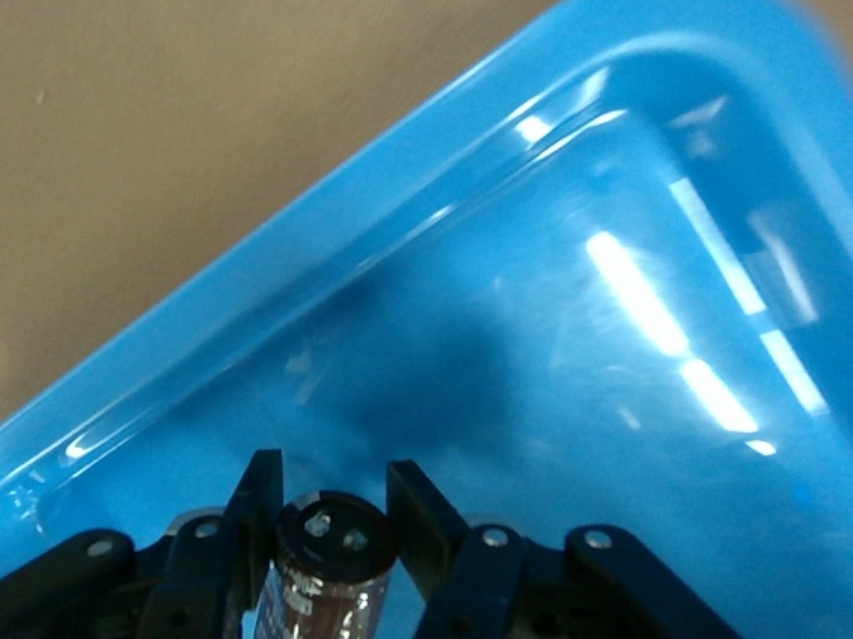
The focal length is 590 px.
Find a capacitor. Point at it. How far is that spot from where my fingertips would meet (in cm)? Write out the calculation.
Where the fingertips would meet: at (338, 504), depth ≈ 16.4 cm
Capacitor: at (326, 587), depth ≈ 12.0 cm
Forward = object depth − fingertip depth = 12.0 − 16.4 = -4.4 cm
Right of the fingertips ≈ 0.0 cm
Down from the fingertips ≈ 0.1 cm
Distance = √(forward² + right² + down²) = √((-4.4)² + 0.0² + 0.1²) = 4.4 cm
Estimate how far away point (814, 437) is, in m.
0.149
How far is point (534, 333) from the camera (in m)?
0.151
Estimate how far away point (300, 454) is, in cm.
16.7
